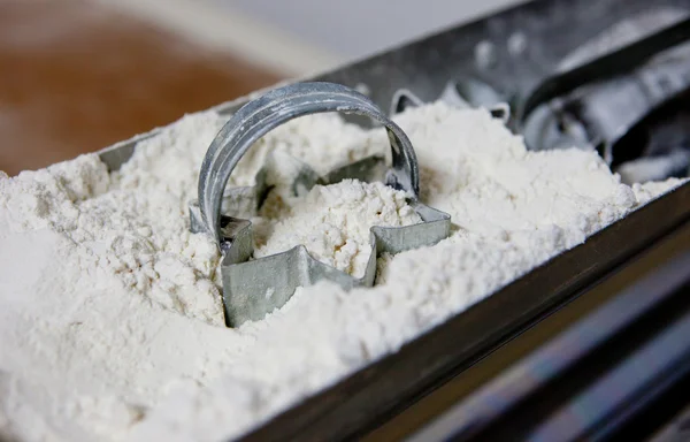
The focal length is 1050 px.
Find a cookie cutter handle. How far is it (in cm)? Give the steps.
Position in the image: (282, 114)
Edges: (204, 158), (395, 123)
Apparent size = √((395 - 204)² + (158 - 123)²) = 194 px
Real size ≈ 5.4 cm
Depth = focal length × real size / apparent size = 1050 × 5.4 / 194 = 29.2 cm
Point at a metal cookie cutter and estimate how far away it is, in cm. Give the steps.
Position in the image: (298, 263)
Edges: (222, 263), (395, 124)
Apparent size = √((395 - 222)² + (263 - 124)²) = 222 px
Real size ≈ 6.3 cm
Depth = focal length × real size / apparent size = 1050 × 6.3 / 222 = 29.8 cm
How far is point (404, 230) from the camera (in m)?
0.30
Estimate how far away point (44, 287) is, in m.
0.29
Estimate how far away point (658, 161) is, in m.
0.41
